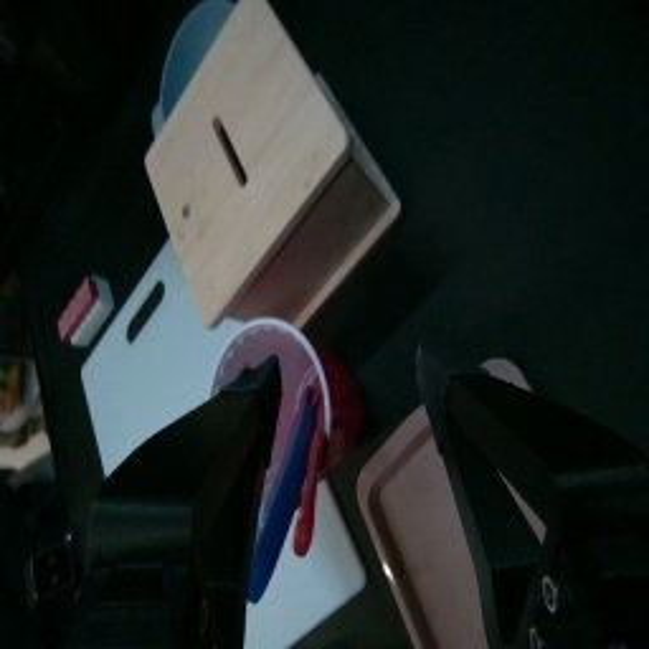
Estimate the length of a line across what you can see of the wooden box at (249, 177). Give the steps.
Physical span ≈ 15.6 cm
Endpoints: (171, 230), (342, 116)
Span in pixels = √((342 - 171)² + (230 - 116)²) = 206 px
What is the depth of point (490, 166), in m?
0.313
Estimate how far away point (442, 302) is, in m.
0.319
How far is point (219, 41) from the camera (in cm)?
30.9
